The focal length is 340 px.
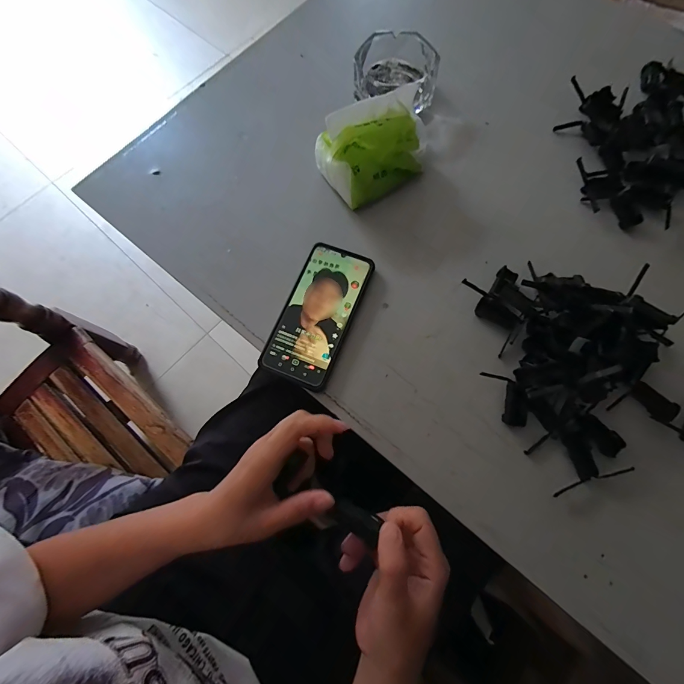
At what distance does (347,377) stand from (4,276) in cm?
130.6

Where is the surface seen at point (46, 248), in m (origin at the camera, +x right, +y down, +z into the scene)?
(-0.951, -0.301, 1.101)

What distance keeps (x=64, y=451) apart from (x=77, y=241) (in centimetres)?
78.3

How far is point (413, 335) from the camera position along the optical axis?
398mm

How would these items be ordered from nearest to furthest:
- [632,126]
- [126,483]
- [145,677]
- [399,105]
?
[145,677] < [399,105] < [632,126] < [126,483]

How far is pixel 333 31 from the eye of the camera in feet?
1.833

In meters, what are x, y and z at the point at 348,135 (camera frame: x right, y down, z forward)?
(0.007, -0.231, 0.382)

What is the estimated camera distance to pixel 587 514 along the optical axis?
337 mm

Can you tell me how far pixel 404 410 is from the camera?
0.374 m

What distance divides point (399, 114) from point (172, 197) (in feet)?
1.017

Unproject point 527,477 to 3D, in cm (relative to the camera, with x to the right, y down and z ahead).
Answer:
(18.8, 13.7, 34.8)

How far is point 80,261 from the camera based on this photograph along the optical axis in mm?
1097

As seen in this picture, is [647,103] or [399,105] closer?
[399,105]

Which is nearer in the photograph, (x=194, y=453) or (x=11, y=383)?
(x=194, y=453)

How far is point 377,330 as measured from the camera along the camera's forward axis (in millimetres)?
400

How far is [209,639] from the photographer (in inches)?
12.46

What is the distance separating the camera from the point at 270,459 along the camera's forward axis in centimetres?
26.0

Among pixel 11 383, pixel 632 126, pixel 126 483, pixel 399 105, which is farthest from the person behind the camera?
pixel 11 383

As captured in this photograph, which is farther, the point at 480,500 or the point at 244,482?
the point at 480,500

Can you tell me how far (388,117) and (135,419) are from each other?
2.090 ft

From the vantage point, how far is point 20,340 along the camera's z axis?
3.694ft

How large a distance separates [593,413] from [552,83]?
0.460 m

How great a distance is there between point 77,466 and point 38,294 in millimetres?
763
